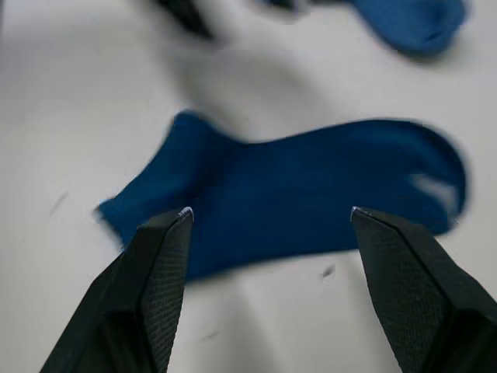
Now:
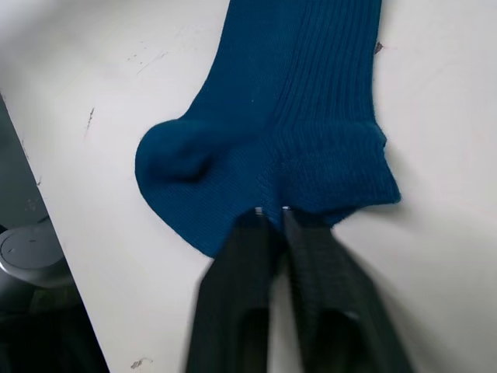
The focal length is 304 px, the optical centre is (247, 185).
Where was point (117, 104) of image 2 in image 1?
[82, 210]
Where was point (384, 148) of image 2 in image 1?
out of view
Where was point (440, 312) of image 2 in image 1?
out of view
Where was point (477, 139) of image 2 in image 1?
out of view
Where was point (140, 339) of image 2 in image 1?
out of view
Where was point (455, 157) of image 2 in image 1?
out of view
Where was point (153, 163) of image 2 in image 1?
moved
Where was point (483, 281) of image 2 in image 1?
out of view
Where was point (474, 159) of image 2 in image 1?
out of view
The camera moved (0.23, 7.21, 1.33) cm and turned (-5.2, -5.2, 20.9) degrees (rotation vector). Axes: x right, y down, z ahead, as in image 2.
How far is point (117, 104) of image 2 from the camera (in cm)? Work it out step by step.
Same point in image 1: (82, 210)
Lens distortion: small
Corrected for the turn = (82, 210) rotated by (5.2, 5.2, -20.9) degrees = (131, 232)
Disparity in y = 232 - 104 = 128 px
Pixels from centre = 232 - 185 = 47 px
Depth = (focal length * move down - pixels from centre * move ahead) / disparity = (304 * 7.21 - 47 * 1.33) / 128 = (2191.84 - 62.51) / 128 = 2129.33 / 128 = 16.6 cm
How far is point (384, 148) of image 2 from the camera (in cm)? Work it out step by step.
Same point in image 1: out of view, so can't triangulate
Depth: about 10.4 cm
